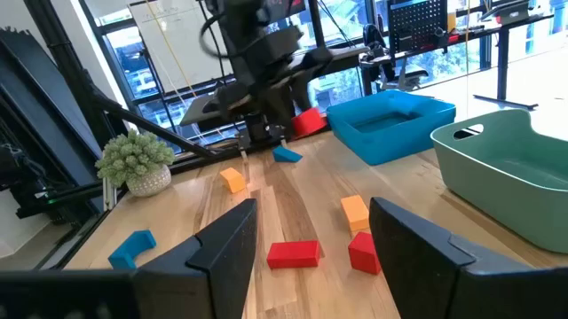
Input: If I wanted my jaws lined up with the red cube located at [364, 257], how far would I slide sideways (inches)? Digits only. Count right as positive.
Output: +2.6
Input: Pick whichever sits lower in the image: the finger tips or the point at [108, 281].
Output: the point at [108, 281]
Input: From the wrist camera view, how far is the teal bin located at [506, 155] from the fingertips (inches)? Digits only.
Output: 17.2
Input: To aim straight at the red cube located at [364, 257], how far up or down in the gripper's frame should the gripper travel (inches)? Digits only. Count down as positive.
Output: +5.7
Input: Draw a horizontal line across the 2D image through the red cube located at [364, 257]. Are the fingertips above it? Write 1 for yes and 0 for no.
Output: 1
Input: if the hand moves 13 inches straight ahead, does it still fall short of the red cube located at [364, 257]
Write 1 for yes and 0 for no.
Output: 0
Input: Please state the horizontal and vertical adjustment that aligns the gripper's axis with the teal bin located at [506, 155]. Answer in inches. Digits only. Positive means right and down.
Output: [+12.1, +3.3]
